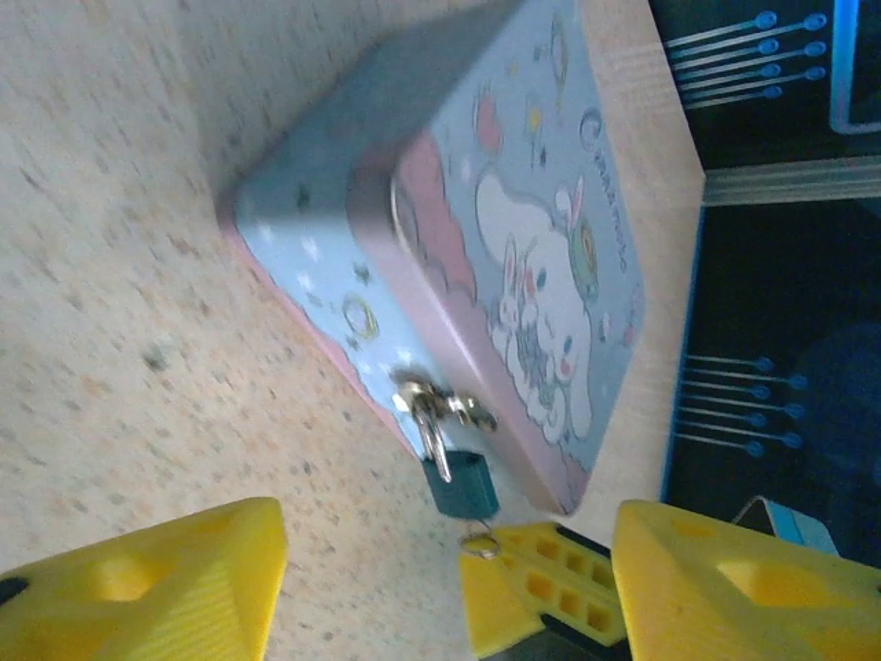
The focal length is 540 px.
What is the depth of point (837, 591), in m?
0.062
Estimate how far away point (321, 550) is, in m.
0.211
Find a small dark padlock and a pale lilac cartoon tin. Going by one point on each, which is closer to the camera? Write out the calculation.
Small dark padlock: pixel (457, 474), depth ~ 18.9 cm
Pale lilac cartoon tin: pixel (435, 219), depth ~ 13.3 cm
Comparison: 13.3 < 18.9
Closer: pale lilac cartoon tin
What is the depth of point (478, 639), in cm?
19.7
